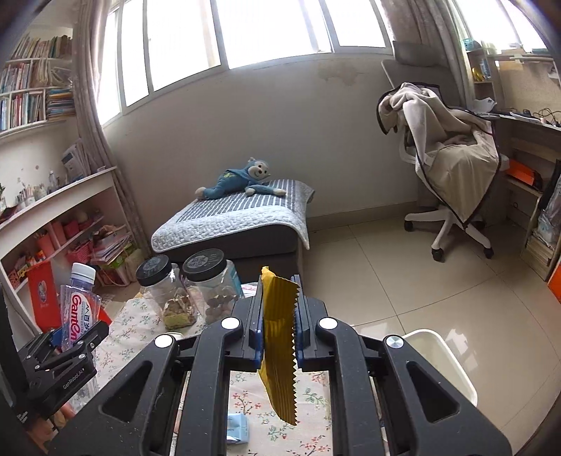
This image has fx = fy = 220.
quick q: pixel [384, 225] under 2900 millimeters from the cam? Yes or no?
Yes.
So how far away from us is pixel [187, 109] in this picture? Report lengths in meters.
1.034 meters.
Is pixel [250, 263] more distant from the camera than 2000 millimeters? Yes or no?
No.
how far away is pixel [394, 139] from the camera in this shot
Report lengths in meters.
1.089 meters.
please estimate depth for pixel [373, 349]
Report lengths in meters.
0.065 meters.
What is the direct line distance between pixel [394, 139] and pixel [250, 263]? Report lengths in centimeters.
108.2 centimeters.
